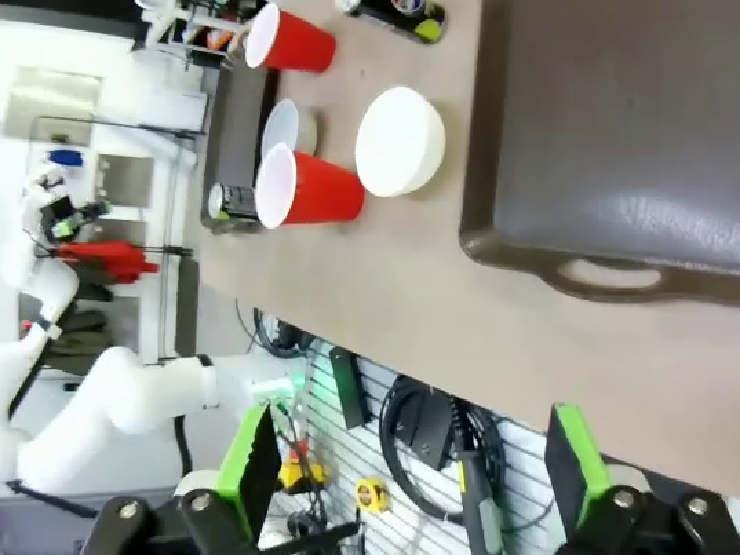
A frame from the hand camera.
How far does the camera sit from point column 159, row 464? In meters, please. 4.239 meters or so.
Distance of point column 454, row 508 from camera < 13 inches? nope
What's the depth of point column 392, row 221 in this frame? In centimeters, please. Roughly 56.3 centimeters from the viewpoint.
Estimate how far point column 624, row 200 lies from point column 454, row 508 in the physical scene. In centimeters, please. Somewhere around 52.5 centimeters.
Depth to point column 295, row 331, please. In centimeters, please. Maybe 101.1 centimeters.
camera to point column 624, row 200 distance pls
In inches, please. 13.2 inches, roughly.
